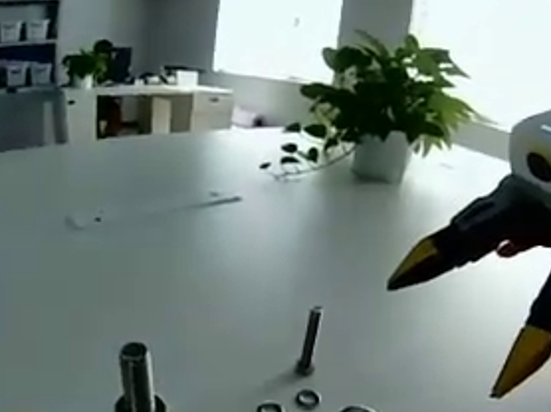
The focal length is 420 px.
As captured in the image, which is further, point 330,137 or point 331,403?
point 330,137

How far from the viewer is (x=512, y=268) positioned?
0.60 metres

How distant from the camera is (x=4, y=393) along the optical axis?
0.24 m

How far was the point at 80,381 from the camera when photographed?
27.1cm

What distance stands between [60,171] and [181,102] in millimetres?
2842

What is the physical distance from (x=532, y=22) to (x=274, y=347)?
2730 millimetres

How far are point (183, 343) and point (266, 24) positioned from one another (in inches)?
157.13

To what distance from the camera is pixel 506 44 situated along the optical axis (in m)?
2.27

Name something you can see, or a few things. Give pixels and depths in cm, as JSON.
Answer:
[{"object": "large bolt", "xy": [137, 393], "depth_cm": 22.5}]

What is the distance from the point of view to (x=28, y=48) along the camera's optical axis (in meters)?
4.24

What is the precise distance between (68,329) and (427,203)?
30.68 inches

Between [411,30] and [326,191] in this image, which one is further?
[411,30]

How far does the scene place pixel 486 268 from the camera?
58.8 cm

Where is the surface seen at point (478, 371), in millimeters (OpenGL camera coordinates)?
(197, -152, -345)

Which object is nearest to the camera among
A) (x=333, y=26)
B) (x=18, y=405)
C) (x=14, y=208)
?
(x=18, y=405)

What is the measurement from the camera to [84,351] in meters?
0.30

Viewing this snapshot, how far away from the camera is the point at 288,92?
12.196ft

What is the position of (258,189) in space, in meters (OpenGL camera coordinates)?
(-0.032, 0.033, -0.808)
